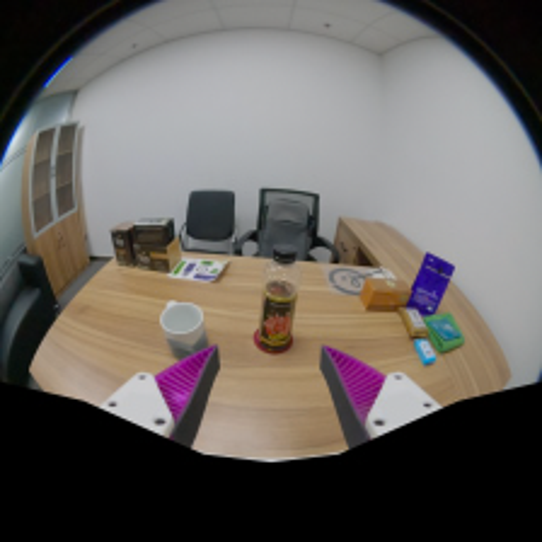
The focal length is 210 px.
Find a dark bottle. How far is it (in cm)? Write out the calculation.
Location: (281, 274)
Endpoints: (264, 297), (293, 300)
Size in pixels = √((293 − 264)² + (300 − 297)²) = 29 px
Actual size ≈ 5.2 cm
Depth = focal length × actual size ÷ size in pixels = 210 × 5.2 ÷ 29 = 37.7 cm
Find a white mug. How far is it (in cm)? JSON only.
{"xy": [182, 325], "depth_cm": 42.8}
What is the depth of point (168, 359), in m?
0.379
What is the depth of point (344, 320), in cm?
54.2
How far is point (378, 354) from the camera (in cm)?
43.7
